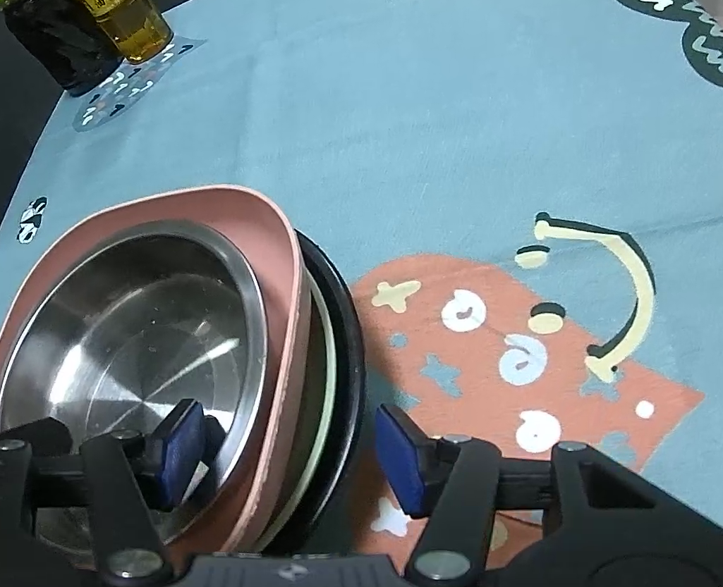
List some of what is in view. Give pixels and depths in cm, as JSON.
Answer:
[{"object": "dark sauce bottle", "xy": [37, 8], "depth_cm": 38.3}, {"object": "steel bowl", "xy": [135, 340], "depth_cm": 18.2}, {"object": "pink square plate", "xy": [213, 202], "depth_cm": 17.6}, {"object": "pale green plate", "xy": [329, 382], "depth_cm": 14.5}]

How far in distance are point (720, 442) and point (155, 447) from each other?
18.8 cm

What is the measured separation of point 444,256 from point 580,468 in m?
0.160

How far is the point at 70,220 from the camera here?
356 millimetres

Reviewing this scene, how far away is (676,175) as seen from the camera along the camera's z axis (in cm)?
21.6

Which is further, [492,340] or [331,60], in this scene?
[331,60]

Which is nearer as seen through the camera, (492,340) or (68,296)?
(68,296)

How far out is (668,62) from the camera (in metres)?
0.251

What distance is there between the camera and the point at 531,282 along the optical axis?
0.708 ft

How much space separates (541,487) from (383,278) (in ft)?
0.524

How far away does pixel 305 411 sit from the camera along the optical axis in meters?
0.140

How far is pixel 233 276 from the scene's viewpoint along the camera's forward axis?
154mm

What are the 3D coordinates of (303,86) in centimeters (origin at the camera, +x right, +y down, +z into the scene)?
(-3.7, -14.2, 33.8)

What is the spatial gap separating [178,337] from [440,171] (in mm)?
156

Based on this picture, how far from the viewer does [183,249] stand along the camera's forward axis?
0.560 ft

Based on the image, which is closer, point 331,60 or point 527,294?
point 527,294

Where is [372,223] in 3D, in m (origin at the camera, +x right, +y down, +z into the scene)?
(0.006, -0.035, 0.259)

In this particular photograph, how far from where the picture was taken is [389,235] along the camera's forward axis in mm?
252
